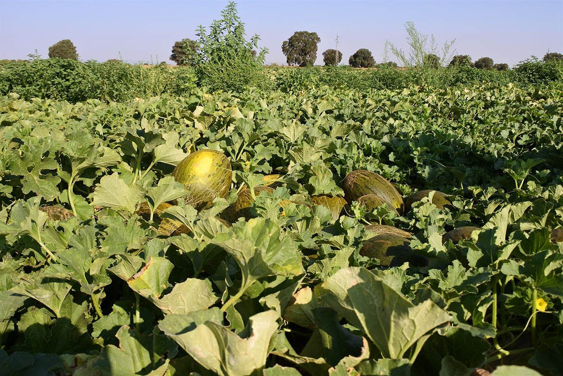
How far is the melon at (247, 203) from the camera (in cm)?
313.7
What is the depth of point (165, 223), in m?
3.076
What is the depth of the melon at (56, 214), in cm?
293.4
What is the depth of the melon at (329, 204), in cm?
338.9
